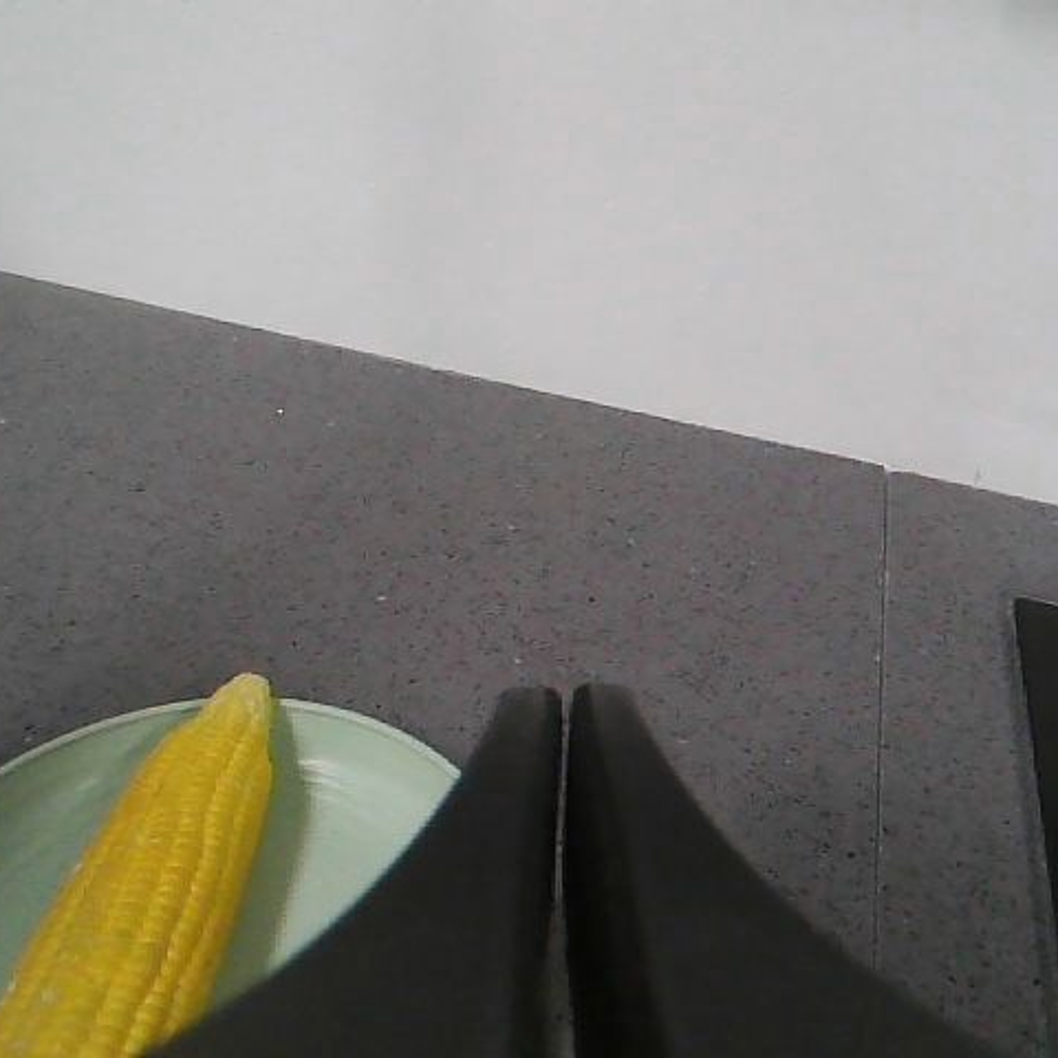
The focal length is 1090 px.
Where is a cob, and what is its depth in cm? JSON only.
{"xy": [120, 959], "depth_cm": 27.6}
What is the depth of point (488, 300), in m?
0.63
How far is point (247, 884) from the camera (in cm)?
33.8
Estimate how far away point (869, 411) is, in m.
0.60
